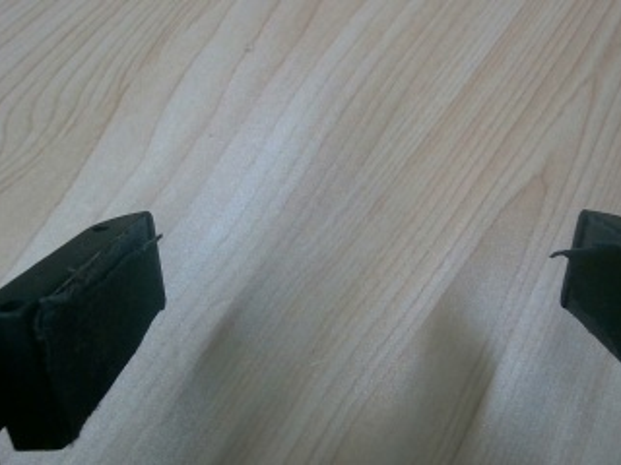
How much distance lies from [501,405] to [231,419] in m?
0.07

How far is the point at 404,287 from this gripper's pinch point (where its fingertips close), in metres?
0.02

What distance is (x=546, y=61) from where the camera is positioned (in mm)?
154

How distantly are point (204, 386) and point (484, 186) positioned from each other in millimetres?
102

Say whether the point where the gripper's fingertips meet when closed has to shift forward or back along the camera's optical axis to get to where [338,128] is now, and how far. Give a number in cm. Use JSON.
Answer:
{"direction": "forward", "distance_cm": 3.0}

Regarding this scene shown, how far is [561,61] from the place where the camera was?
0.505 ft

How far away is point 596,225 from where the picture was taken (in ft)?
0.26

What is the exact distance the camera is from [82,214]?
129mm

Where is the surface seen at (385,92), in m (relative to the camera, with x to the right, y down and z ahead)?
(0.027, -0.050, 0.148)

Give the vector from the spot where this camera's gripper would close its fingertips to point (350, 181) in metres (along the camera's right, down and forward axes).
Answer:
(-0.003, -0.023, 0.021)

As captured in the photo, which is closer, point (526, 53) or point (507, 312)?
point (507, 312)

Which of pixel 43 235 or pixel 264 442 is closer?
pixel 264 442

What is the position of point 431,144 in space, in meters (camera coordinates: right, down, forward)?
(0.041, -0.030, 0.139)

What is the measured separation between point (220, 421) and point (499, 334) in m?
0.08

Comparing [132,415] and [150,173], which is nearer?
[132,415]

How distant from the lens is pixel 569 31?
16.0cm

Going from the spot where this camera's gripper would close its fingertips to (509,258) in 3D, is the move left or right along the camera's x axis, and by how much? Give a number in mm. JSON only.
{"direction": "right", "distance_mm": 43}

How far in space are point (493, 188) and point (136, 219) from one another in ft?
0.34

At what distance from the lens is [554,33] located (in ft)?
0.52

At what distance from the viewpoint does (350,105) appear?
145 millimetres

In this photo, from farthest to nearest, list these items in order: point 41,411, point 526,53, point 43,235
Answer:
1. point 526,53
2. point 43,235
3. point 41,411

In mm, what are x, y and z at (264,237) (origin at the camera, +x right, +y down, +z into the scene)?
(-13, 1, 126)

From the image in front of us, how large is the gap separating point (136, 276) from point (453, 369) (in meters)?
0.08

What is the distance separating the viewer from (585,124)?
142 millimetres

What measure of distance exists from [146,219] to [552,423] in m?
0.11

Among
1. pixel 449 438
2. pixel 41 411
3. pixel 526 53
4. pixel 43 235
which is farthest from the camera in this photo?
pixel 526 53

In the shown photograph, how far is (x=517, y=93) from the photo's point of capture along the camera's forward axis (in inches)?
5.80
